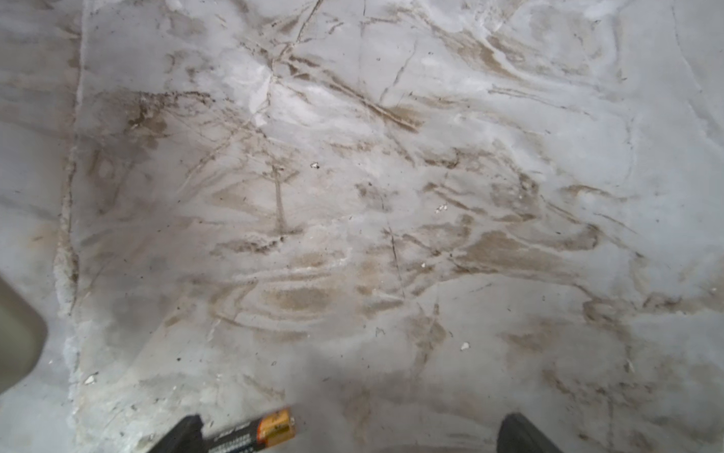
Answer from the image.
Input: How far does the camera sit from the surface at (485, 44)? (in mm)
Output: about 197 mm
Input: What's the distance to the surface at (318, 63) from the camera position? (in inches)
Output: about 7.4 in
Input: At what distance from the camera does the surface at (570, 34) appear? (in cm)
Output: about 20.3 cm
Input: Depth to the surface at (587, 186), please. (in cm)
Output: about 17.4 cm
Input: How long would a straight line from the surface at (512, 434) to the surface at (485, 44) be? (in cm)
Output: about 18.4 cm
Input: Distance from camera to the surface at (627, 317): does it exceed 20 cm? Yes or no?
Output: no
